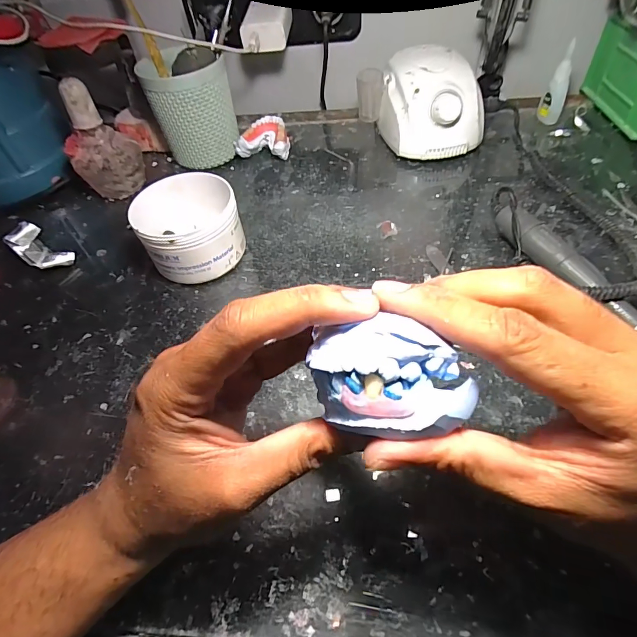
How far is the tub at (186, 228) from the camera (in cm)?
36.7
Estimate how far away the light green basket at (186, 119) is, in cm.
47.2
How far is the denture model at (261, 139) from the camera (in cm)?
49.4
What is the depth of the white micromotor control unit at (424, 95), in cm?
46.6
